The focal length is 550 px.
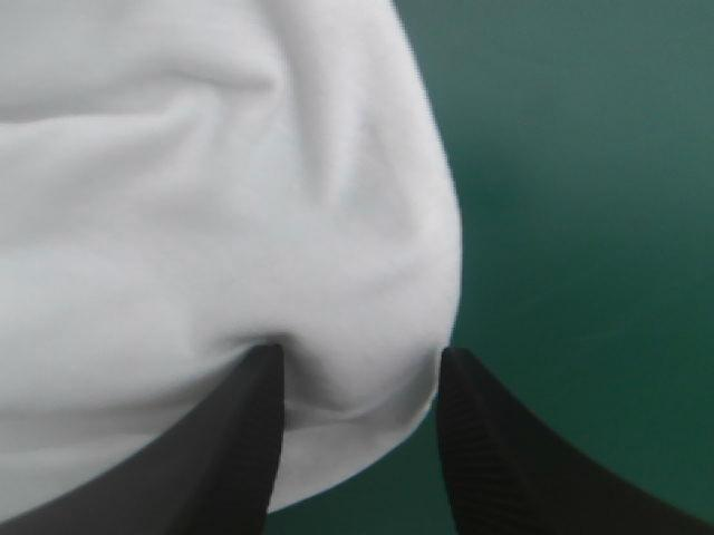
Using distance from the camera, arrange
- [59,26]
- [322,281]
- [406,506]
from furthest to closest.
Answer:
[406,506]
[322,281]
[59,26]

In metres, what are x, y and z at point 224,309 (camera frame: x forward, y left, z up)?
(0.119, 0.028, -0.015)

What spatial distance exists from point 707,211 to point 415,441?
0.09 metres

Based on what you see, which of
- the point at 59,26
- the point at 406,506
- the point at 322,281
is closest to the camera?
the point at 59,26

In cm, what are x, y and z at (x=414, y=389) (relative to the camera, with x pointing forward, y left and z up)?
(13.6, -1.4, -3.6)

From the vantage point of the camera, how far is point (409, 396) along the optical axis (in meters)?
0.14

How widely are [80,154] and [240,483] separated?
0.216 ft

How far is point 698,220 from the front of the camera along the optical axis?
5.12 inches

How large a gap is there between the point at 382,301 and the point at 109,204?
6.0 cm

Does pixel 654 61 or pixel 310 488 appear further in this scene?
pixel 310 488

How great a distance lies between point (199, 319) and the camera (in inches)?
4.68

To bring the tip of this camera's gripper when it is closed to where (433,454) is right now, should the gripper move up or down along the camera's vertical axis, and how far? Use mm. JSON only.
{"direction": "down", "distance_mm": 27}

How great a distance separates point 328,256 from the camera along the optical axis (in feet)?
0.39

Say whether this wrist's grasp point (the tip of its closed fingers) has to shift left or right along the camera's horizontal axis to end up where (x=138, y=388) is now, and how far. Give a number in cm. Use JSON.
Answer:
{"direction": "left", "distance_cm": 4.8}

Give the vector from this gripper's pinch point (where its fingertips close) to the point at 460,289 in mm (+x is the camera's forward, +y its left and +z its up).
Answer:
(10, -24, 21)

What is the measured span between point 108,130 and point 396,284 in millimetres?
65

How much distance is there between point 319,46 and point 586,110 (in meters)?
0.06

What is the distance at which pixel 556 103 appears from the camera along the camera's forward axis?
0.11 metres

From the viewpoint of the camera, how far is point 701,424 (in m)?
0.16

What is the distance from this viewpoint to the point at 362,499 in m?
0.16

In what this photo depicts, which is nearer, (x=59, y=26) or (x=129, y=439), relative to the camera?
(x=59, y=26)

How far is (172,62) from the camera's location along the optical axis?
10.0 centimetres

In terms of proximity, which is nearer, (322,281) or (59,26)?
(59,26)

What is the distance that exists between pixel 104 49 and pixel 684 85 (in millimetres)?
113

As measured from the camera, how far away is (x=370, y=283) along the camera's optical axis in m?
0.12

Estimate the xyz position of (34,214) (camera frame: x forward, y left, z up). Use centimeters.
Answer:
(10.7, 6.2, 0.5)

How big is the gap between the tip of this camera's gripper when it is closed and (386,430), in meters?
0.03
